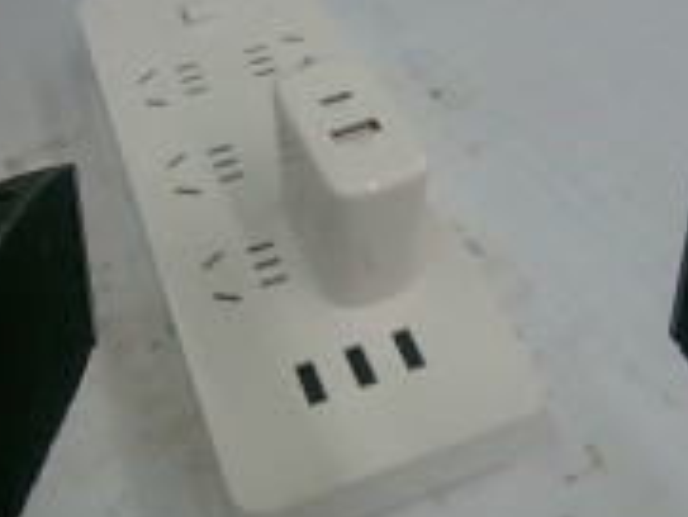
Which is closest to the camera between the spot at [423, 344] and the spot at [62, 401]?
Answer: That's the spot at [62, 401].
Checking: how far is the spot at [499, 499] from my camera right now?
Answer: Somewhere near 9.0 in.
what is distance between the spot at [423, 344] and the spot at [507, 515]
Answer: Roughly 2.1 in in a straight line.
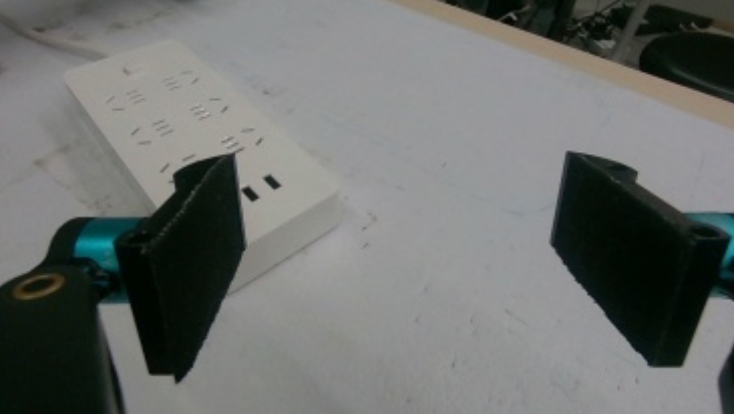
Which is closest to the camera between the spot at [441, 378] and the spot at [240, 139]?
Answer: That's the spot at [441, 378].
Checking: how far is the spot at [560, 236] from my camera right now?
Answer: Somewhere near 4.6 in.
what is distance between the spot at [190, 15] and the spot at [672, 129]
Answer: Roughly 17.5 in in a straight line.
